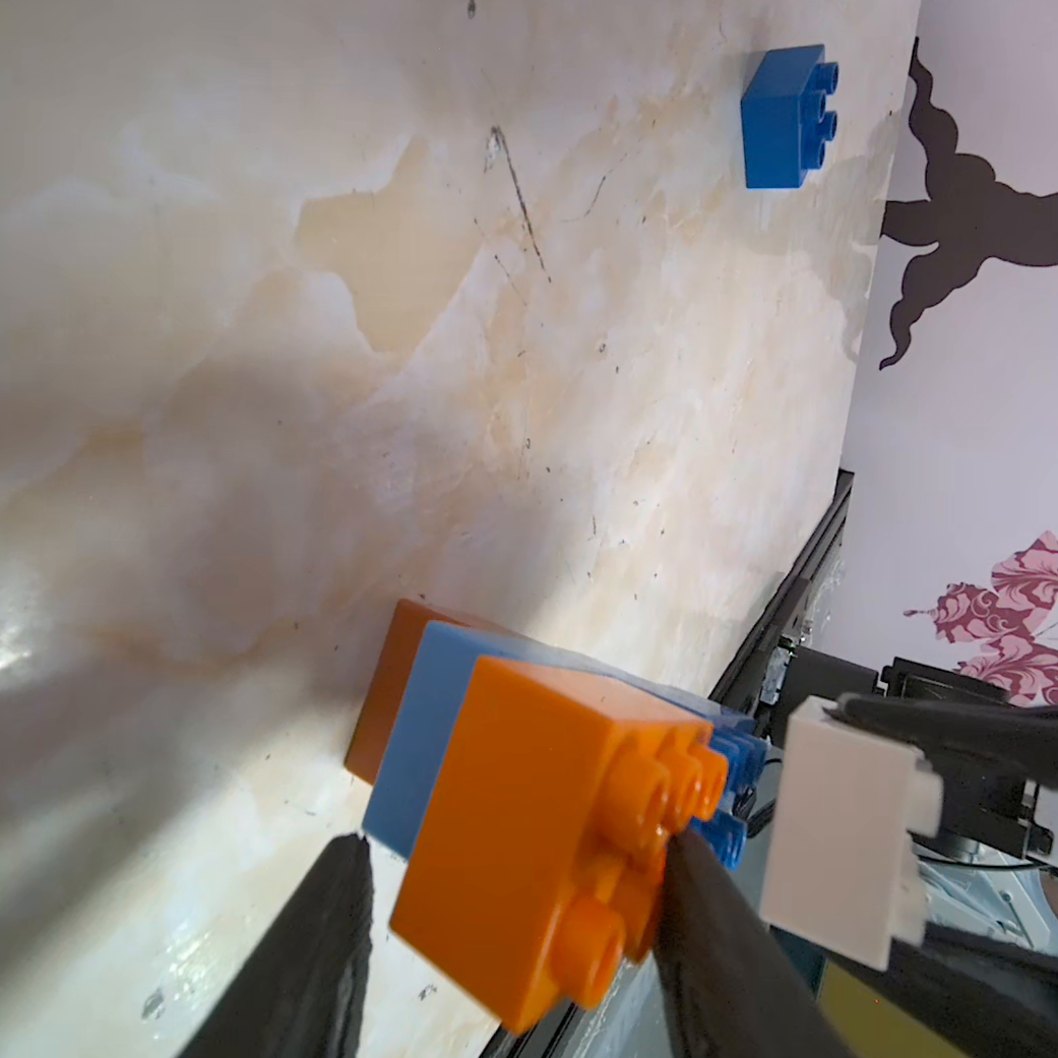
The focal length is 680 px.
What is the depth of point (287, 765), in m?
0.111
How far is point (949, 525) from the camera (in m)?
0.623
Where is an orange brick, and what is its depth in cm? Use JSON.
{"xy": [583, 766], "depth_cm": 7.1}
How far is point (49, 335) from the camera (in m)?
0.070
